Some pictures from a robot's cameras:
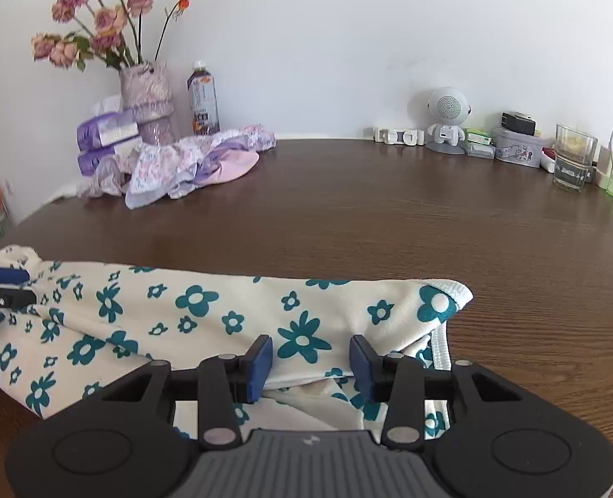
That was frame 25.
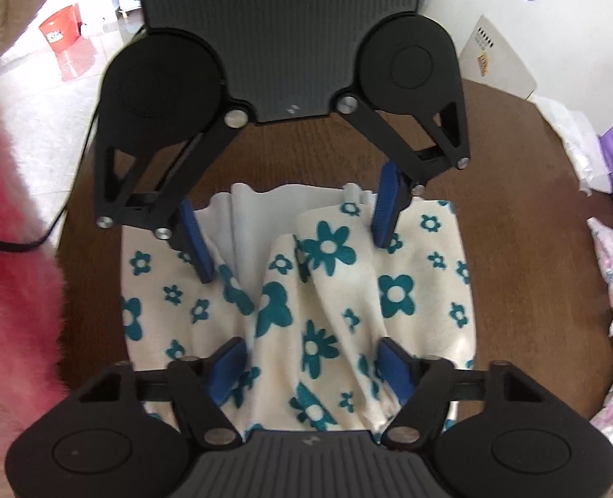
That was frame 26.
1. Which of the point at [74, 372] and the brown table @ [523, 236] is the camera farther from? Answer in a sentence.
Given the point at [74, 372] and the brown table @ [523, 236], the farther one from the lens is the brown table @ [523, 236].
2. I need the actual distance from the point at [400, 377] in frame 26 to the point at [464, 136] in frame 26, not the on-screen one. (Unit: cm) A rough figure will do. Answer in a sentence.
The estimated distance from the point at [464, 136] in frame 26 to the point at [400, 377] in frame 26 is 11 cm.
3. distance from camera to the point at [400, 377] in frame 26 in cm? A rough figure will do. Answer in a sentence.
In camera coordinates, the point at [400, 377] in frame 26 has a depth of 12 cm.
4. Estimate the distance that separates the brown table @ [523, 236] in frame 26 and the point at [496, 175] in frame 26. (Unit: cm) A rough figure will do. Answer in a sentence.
A straight line from the brown table @ [523, 236] in frame 26 to the point at [496, 175] in frame 26 would be 6 cm long.
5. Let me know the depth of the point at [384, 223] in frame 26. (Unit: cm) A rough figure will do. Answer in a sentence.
The point at [384, 223] in frame 26 is at a depth of 17 cm.
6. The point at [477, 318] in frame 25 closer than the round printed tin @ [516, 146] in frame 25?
Yep.
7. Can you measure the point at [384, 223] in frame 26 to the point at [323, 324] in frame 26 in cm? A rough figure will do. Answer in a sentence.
The actual distance between the point at [384, 223] in frame 26 and the point at [323, 324] in frame 26 is close to 6 cm.
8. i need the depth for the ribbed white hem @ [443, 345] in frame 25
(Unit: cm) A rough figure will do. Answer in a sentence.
From the lens, the ribbed white hem @ [443, 345] in frame 25 is about 17 cm away.
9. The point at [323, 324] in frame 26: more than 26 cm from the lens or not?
Nope.
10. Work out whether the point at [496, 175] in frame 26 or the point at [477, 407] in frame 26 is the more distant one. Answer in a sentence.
From the camera's viewpoint, the farther of the point at [496, 175] in frame 26 and the point at [477, 407] in frame 26 is the point at [496, 175] in frame 26.
